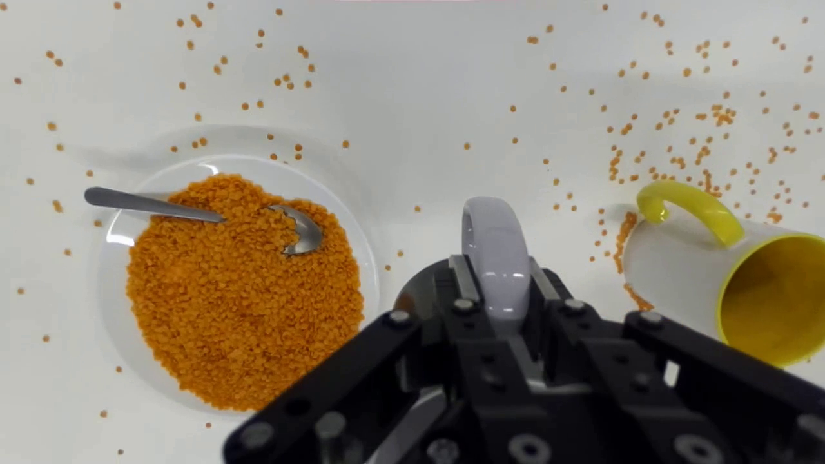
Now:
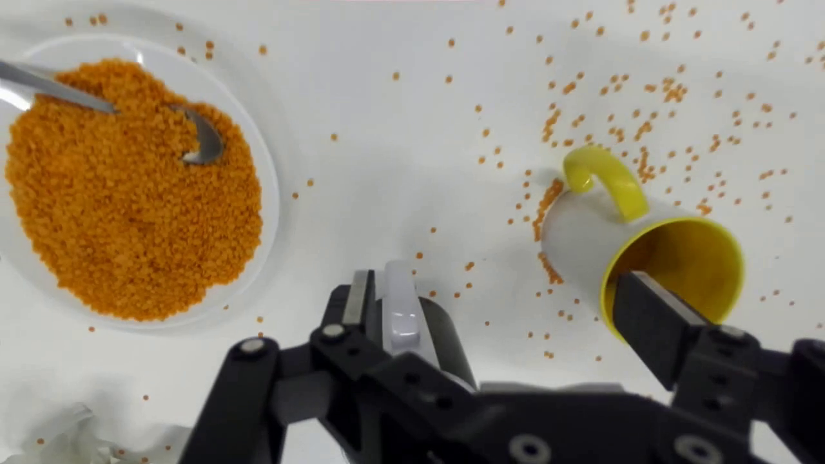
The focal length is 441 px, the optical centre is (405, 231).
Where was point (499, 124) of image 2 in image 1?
[567, 172]
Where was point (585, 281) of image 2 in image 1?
[687, 308]
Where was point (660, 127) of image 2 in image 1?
[718, 149]
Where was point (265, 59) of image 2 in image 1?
[348, 151]
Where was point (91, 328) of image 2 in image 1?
[208, 425]
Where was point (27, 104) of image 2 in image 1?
[144, 226]
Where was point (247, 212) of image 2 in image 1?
[349, 291]
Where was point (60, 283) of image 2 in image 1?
[182, 386]
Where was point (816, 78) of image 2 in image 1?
out of view
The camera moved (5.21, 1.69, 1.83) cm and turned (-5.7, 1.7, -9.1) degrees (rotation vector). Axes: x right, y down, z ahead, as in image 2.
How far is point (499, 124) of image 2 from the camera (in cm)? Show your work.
In image 1: (567, 172)
Lens distortion: small
With the camera's turn undone = (567, 172) rotated by (5.7, -1.7, 9.1) degrees = (565, 153)
Disparity in x = 565 - 499 = 66 px
Pixels from centre = 565 - 405 = 160 px
Depth = (focal length * move right - pixels from centre * move ahead) / disparity = (441 * 5.21 - 160 * 1.83) / 66 = (2297.61 - 292.8) / 66 = 2004.81 / 66 = 30.4 cm
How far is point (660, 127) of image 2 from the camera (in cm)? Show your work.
In image 1: (718, 149)
Lens distortion: small
With the camera's turn undone = (718, 149) rotated by (5.7, -1.7, 9.1) degrees = (716, 155)
Disparity in x = 716 - 660 = 56 px
Pixels from centre = 716 - 405 = 311 px
Depth = (focal length * move right - pixels from centre * move ahead) / disparity = (441 * 5.21 - 311 * 1.83) / 56 = (2297.61 - 569.13) / 56 = 1728.48 / 56 = 30.9 cm
